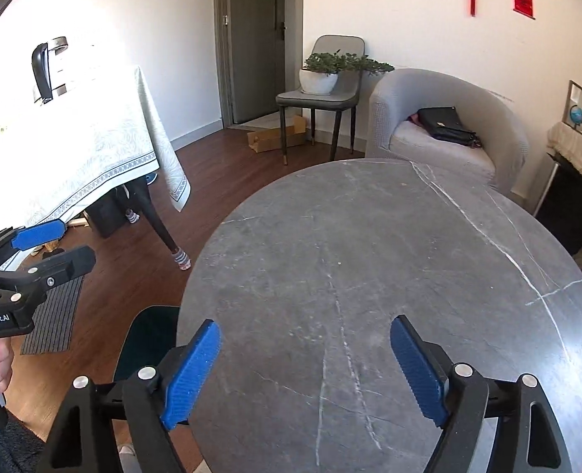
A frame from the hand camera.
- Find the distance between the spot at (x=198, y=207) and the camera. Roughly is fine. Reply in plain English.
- The distance from the camera to the spot at (x=198, y=207) is 123 cm.
